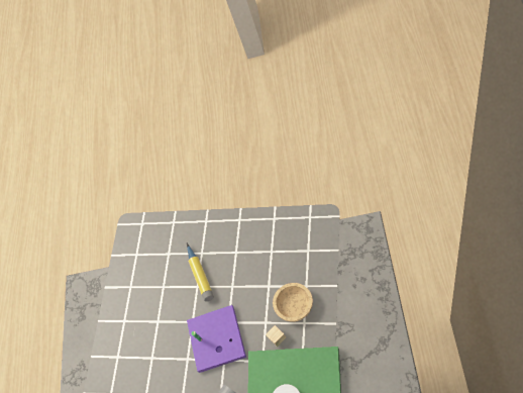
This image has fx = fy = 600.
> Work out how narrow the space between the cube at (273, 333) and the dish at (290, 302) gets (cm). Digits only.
1.5
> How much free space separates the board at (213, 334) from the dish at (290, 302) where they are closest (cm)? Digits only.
6.2
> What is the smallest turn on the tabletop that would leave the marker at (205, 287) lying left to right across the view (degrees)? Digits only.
67
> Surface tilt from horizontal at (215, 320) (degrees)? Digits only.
0
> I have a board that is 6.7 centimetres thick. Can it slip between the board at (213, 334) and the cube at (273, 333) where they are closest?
No
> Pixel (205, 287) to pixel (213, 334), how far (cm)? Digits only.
7.7
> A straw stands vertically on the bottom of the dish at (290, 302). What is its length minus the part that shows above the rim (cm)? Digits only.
1.6
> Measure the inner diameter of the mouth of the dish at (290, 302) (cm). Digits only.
5.0
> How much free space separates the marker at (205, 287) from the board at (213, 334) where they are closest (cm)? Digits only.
2.1
